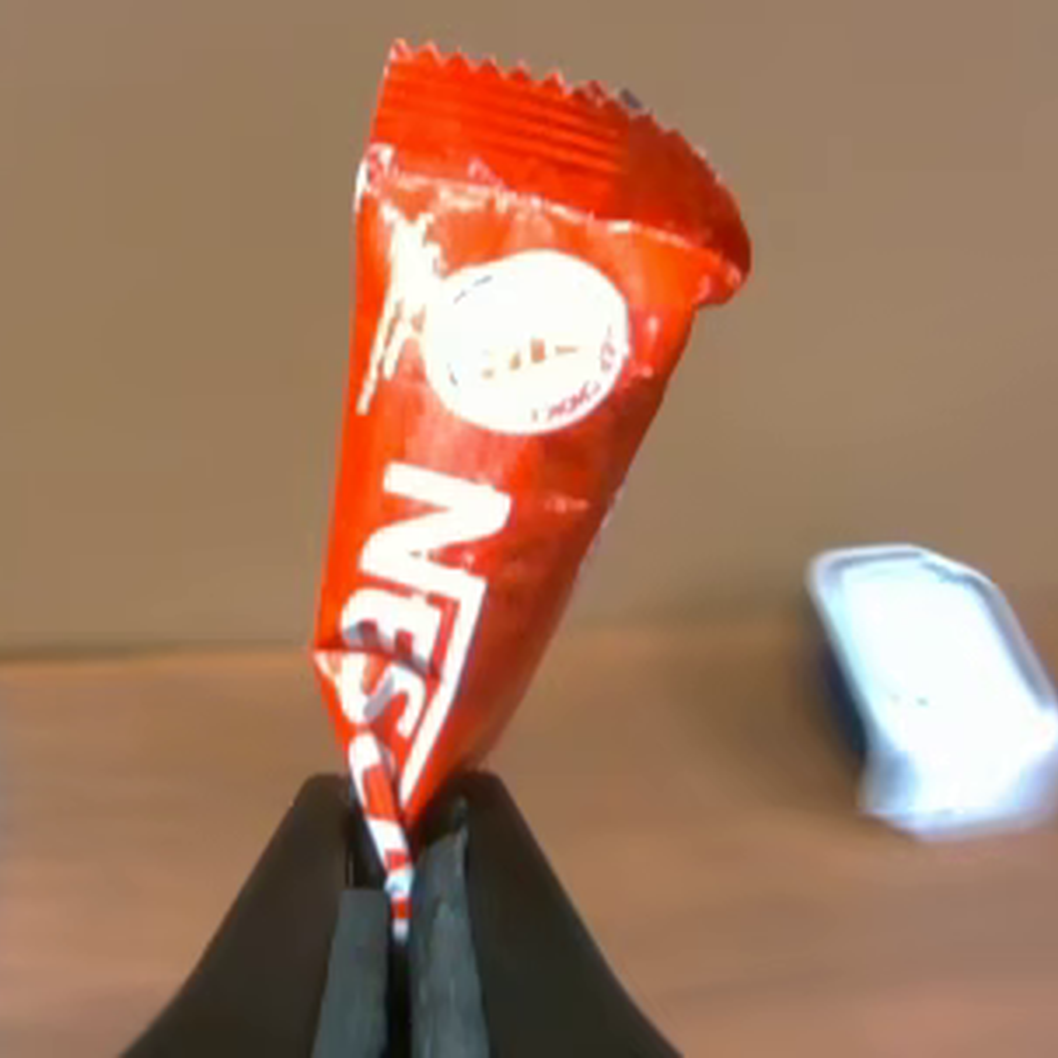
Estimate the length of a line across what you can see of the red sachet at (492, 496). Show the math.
Actual span ≈ 6.3 cm
Edges: (398, 933), (582, 87)
Span in pixels = √((582 - 398)² + (933 - 87)²) = 866 px
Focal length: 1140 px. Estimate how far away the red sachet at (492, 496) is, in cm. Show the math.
Depth = focal length × actual span / span in pixels = 1140 × 6.3 / 866 = 8.3 cm
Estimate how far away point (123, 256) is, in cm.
49.4
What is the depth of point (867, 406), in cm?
60.9
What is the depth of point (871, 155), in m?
0.52
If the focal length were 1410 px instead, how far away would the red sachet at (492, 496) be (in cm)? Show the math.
Depth = focal length × actual span / span in pixels = 1410 × 6.3 / 866 = 10.3 cm
